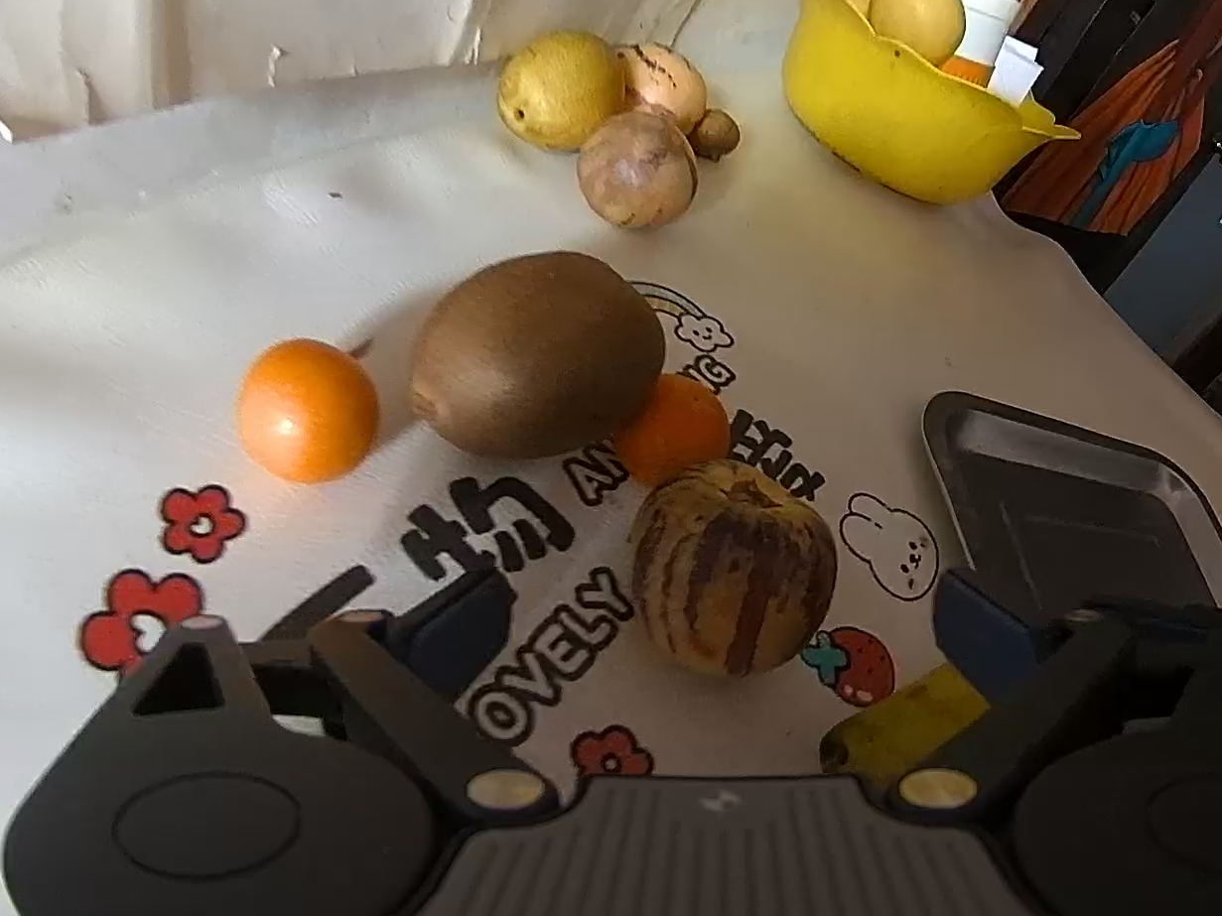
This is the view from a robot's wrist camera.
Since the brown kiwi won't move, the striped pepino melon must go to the left in the image to meet it.
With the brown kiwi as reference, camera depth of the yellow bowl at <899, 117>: farther.
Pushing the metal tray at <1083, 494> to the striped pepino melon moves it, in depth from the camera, closer
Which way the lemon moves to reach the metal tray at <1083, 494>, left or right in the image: right.
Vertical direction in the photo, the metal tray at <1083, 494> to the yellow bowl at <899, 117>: up.
